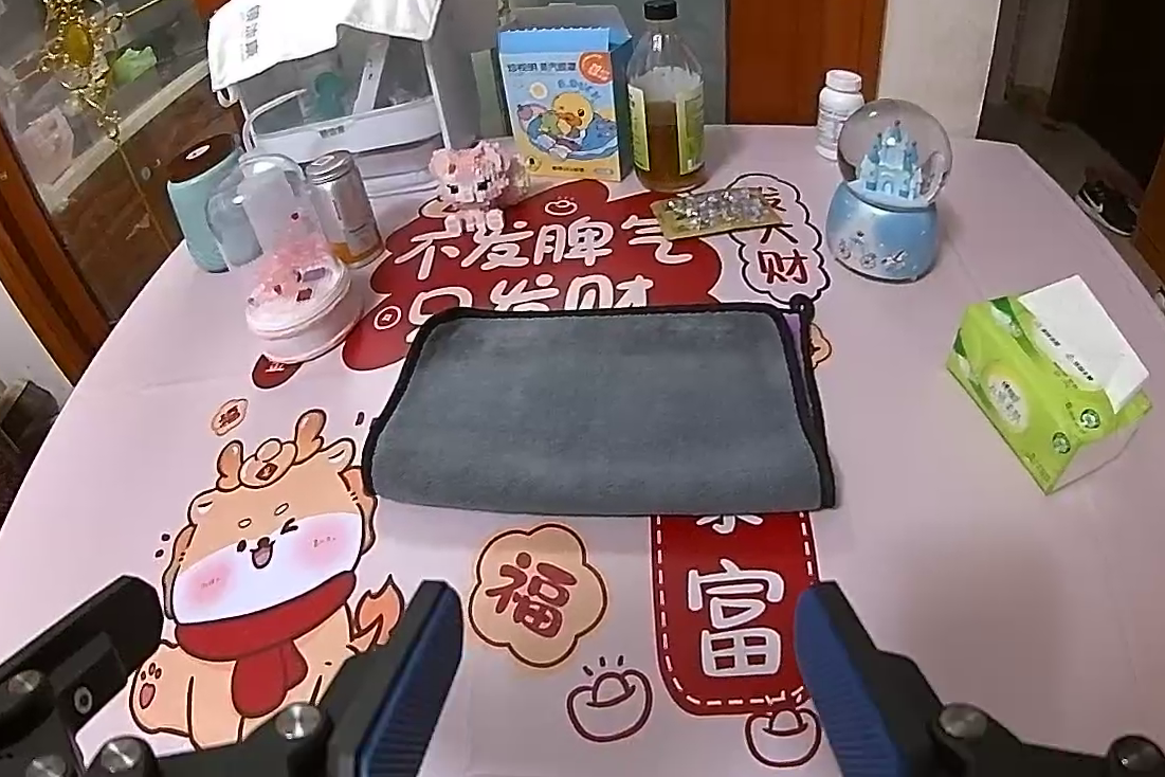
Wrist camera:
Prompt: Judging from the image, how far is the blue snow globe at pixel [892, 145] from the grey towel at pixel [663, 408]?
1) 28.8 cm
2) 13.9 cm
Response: 1

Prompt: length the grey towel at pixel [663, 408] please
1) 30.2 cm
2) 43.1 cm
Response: 1

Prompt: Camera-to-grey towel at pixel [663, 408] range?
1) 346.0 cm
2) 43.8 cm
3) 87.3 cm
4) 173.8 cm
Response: 2

